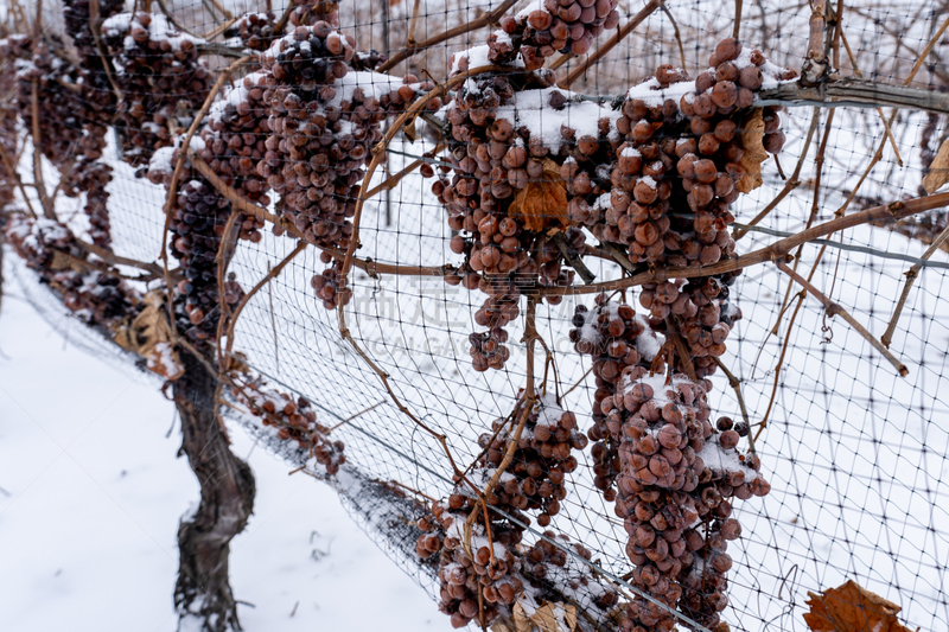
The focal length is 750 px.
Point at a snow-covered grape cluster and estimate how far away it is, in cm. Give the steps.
Position in the image: (324, 135)
Edge pixels: (324, 21), (324, 304)
Size in the image = 304 - 21 = 283 px
Real size ~ 19.3 cm
Distance from the camera = focal length * real size / size in the image = 750 * 19.3 / 283 = 51.1 cm
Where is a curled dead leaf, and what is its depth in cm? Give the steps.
Position in the image: (852, 611)
Edge pixels: (808, 605), (896, 614)
Size in the image = sqrt((896 - 808)**2 + (614 - 605)**2) = 88 px
Real size ~ 5.4 cm
Distance from the camera = focal length * real size / size in the image = 750 * 5.4 / 88 = 46.0 cm
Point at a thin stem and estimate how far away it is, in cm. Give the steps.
Position in the image: (844, 314)
Edge pixels: (777, 260), (909, 372)
Size in the image = sqrt((909 - 777)**2 + (372 - 260)**2) = 173 px
Real size ~ 9.4 cm
Distance from the camera = focal length * real size / size in the image = 750 * 9.4 / 173 = 40.8 cm
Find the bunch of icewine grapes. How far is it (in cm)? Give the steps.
Position in the image: (515, 190)
Edge pixels: (496, 368), (529, 71)
Size in the image = sqrt((529 - 496)**2 + (368 - 71)**2) = 299 px
Real size ~ 17.1 cm
Distance from the camera = focal length * real size / size in the image = 750 * 17.1 / 299 = 42.9 cm
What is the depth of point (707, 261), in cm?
40.9
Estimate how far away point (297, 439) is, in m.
0.722
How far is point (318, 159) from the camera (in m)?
0.508
